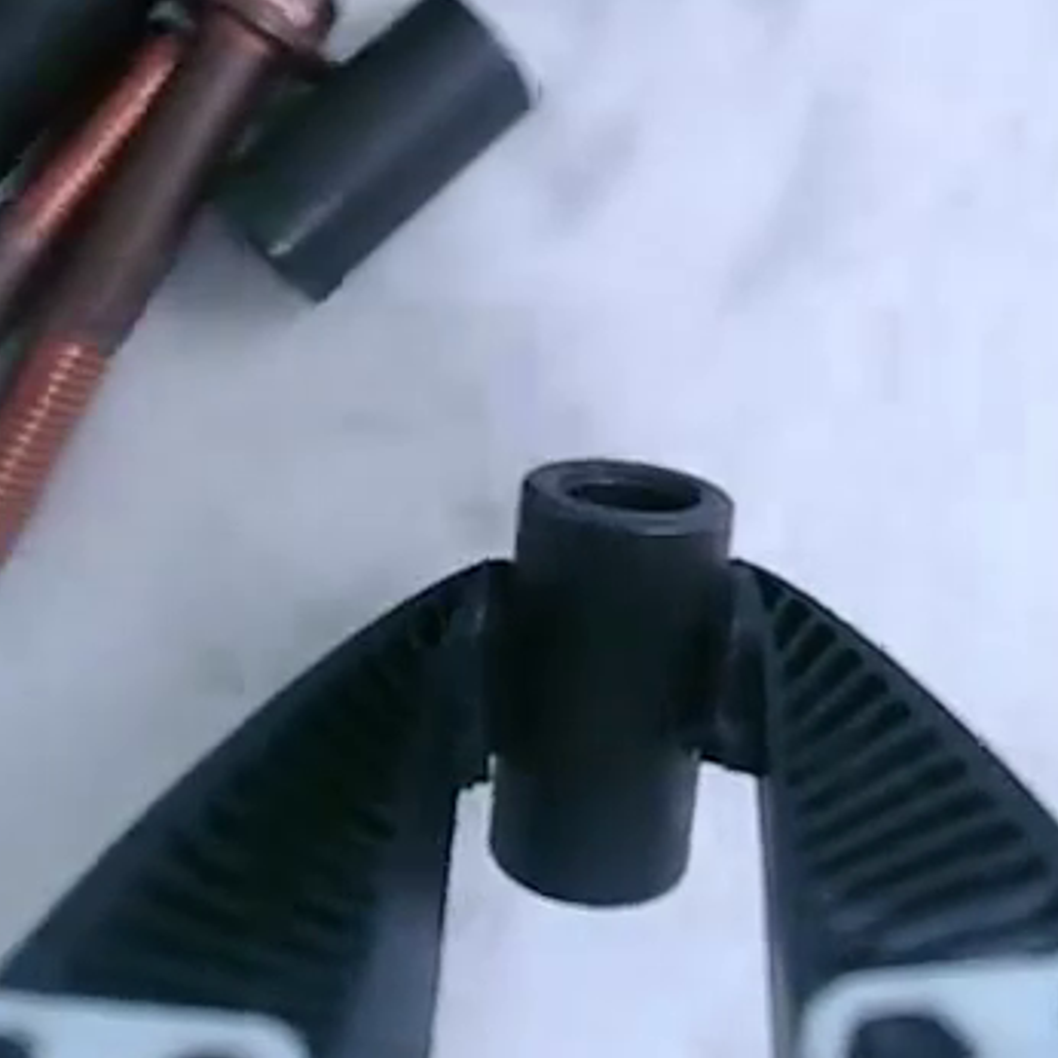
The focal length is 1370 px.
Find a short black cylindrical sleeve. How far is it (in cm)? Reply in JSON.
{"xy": [613, 683], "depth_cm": 11.7}
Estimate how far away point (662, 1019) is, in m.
0.154
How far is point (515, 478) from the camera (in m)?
0.162
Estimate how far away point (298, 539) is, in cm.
16.0
